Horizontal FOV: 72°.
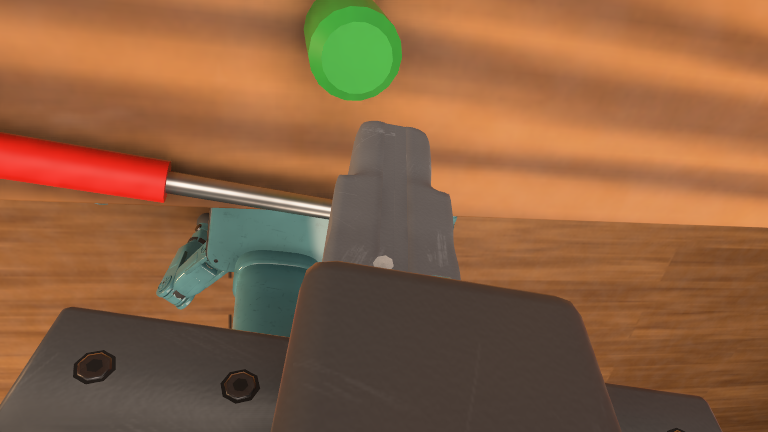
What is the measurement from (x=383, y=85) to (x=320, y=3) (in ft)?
0.160

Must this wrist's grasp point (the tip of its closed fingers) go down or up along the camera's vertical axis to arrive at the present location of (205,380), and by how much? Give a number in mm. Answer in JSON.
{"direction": "down", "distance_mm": 36}

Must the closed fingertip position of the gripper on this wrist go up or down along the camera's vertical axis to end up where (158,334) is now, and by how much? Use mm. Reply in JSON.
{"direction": "down", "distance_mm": 31}

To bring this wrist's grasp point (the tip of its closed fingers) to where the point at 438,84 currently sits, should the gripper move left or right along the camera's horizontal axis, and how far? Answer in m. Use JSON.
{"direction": "right", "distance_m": 0.028}

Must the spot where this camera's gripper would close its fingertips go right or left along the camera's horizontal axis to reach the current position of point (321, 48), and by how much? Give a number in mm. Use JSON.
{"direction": "left", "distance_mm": 26}

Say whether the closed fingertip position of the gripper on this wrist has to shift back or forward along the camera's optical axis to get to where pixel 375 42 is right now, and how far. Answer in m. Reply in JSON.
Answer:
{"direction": "forward", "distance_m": 0.058}

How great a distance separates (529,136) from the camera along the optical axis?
0.307m

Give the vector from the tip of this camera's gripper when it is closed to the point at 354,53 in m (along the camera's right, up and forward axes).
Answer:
(-0.013, 0.051, 0.059)

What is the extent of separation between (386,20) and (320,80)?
3.7 cm

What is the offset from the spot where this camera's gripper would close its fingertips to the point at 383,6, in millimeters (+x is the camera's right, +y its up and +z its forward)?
(-1, 86, 96)

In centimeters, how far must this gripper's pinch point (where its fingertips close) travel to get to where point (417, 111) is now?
13.6

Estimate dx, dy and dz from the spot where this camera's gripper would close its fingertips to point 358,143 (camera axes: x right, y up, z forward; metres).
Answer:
(-0.007, 0.004, -0.019)

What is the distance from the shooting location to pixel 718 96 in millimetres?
315

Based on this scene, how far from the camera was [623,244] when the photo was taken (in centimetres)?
154.3

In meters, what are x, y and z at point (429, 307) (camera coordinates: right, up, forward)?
(0.005, -0.009, 0.054)

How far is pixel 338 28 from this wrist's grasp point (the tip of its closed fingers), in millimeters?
82

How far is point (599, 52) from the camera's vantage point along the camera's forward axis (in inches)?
11.27

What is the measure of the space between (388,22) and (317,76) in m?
0.037

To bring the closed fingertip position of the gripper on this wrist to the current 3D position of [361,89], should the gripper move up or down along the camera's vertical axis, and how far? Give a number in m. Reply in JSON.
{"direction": "up", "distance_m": 0.039}

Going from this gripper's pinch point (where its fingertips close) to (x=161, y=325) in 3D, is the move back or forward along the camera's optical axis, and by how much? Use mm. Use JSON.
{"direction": "back", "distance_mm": 86}
